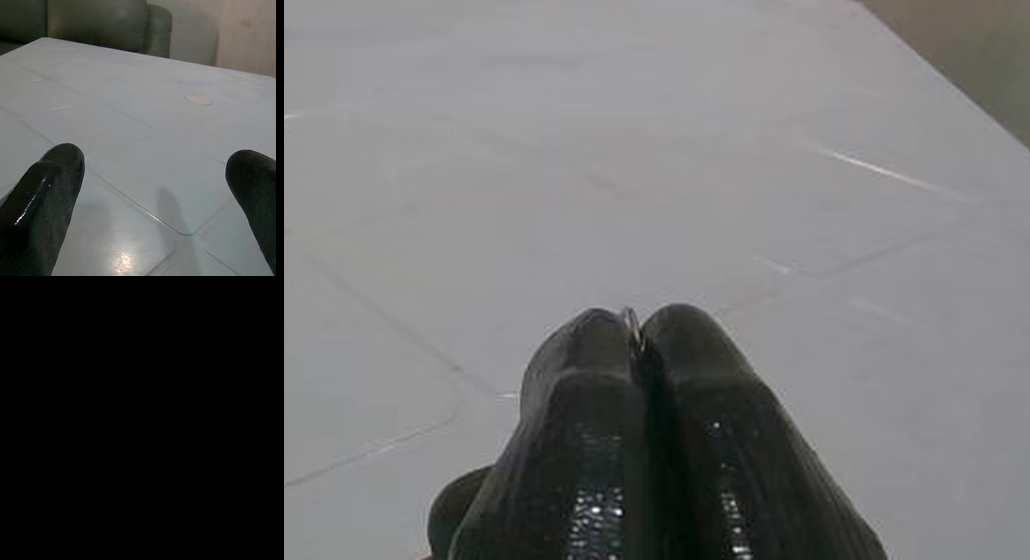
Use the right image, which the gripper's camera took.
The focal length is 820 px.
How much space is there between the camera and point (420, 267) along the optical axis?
0.783ft

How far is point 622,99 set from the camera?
0.403 meters

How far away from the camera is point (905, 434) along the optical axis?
19.7cm

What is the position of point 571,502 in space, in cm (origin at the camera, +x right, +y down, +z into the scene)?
(-0.7, 1.7, 6.3)

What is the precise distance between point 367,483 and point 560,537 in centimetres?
11.4

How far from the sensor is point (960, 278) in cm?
26.9

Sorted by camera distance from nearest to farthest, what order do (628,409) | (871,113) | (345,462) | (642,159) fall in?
(628,409) < (345,462) < (642,159) < (871,113)

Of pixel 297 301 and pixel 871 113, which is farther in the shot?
pixel 871 113

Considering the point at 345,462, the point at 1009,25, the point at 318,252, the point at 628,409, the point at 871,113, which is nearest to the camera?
the point at 628,409

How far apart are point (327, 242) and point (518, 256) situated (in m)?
0.060

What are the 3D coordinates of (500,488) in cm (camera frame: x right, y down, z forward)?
(-1.3, 1.7, 6.6)

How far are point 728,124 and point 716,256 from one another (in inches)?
5.40

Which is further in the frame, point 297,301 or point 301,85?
point 301,85

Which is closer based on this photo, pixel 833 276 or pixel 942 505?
pixel 942 505

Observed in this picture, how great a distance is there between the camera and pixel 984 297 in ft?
0.856

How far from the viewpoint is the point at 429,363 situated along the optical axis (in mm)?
197

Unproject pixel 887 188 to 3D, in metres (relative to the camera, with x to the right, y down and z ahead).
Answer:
(0.088, -0.035, 0.332)

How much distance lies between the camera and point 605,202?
0.957 ft

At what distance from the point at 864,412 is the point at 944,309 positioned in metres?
0.063

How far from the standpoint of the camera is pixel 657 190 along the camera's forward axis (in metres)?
0.308

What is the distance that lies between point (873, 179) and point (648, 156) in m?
0.090

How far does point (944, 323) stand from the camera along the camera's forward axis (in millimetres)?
243
